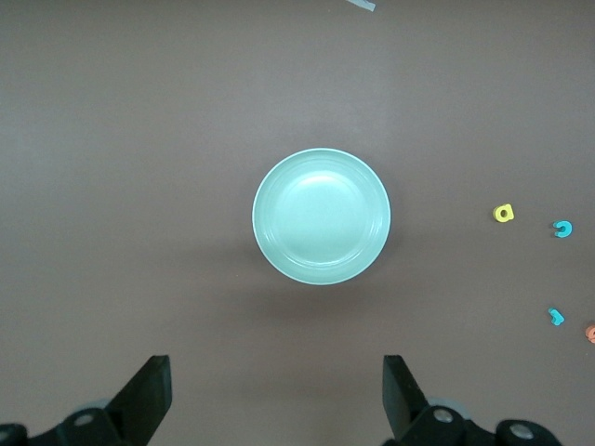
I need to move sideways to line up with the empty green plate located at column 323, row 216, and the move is 43 millimetres to the right.
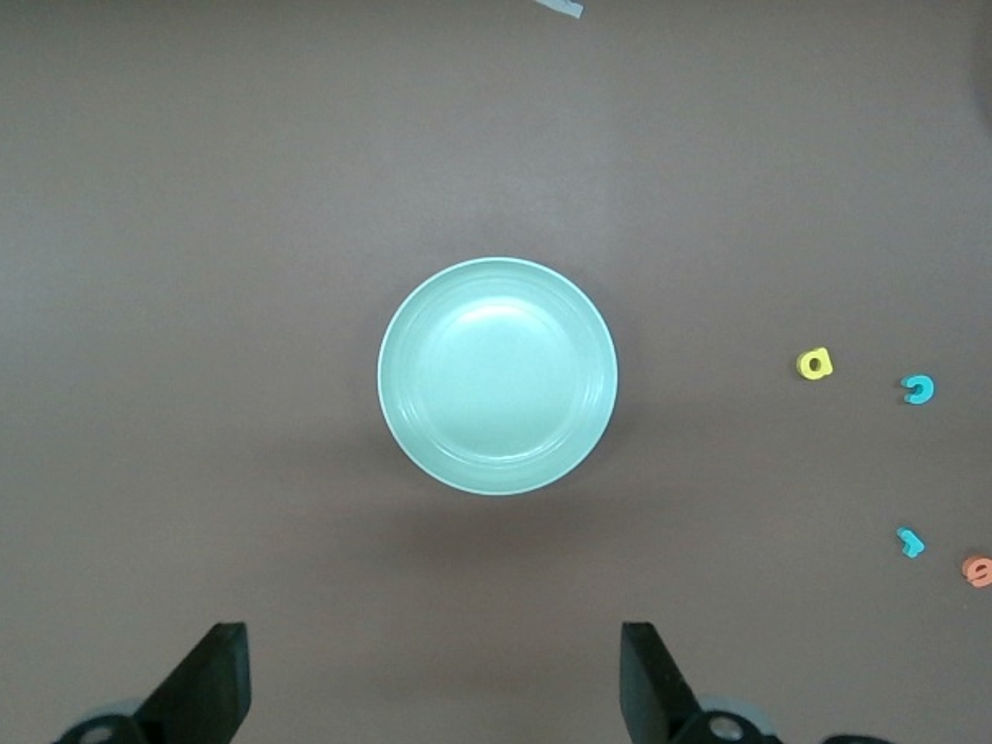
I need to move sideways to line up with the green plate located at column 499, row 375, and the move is 29 millimetres to the right.
